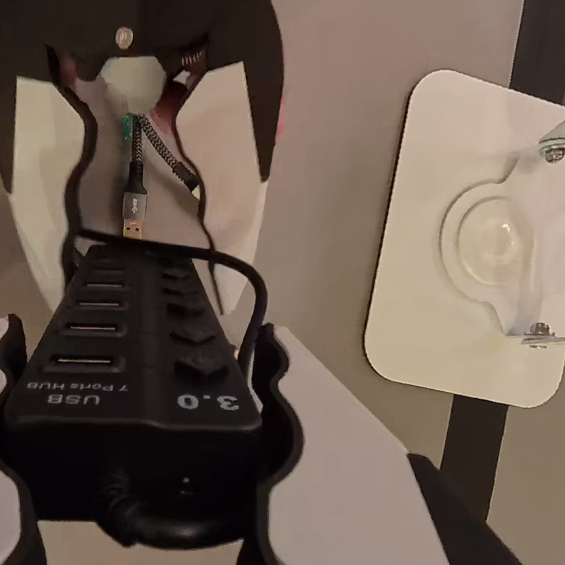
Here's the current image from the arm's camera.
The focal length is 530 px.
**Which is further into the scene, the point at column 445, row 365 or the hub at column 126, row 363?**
the point at column 445, row 365

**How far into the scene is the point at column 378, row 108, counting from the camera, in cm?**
44.1 cm

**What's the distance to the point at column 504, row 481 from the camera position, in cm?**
44.7 cm

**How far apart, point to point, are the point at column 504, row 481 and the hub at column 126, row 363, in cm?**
42.3 cm

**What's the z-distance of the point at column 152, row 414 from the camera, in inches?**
3.3 in

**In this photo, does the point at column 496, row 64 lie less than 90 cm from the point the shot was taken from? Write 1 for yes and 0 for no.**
1

